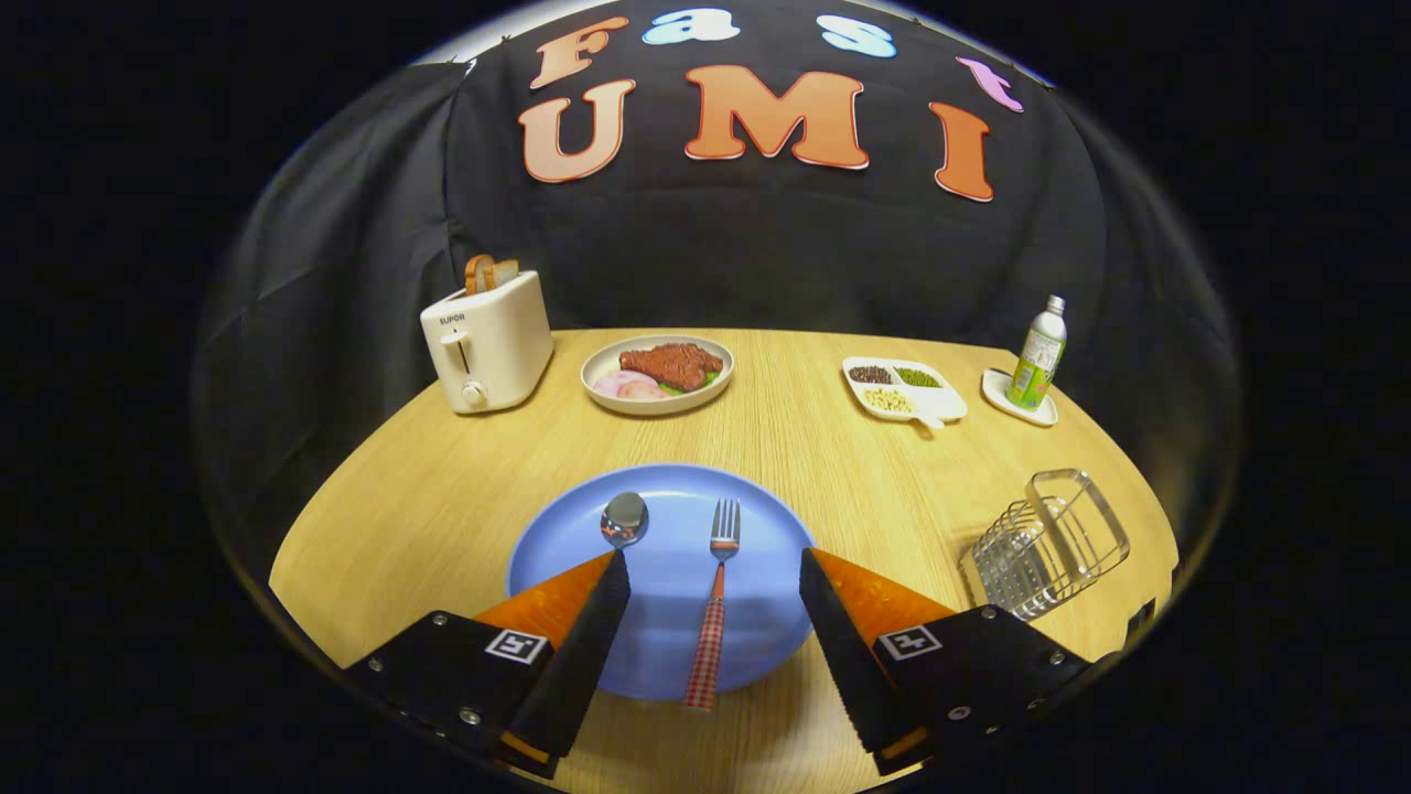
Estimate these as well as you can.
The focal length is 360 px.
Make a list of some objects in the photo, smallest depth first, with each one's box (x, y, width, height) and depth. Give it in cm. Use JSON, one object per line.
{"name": "blue plate", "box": [507, 464, 307, 236], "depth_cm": 22.5}
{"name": "metal spoon", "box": [600, 492, 47, 56], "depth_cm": 25.2}
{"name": "white toaster", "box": [420, 271, 133, 143], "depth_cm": 36.5}
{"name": "white divided plate", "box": [842, 356, 126, 73], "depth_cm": 39.2}
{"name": "brown cooked meat", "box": [620, 343, 103, 48], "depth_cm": 46.4}
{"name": "white divided plate", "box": [581, 334, 153, 82], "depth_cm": 51.0}

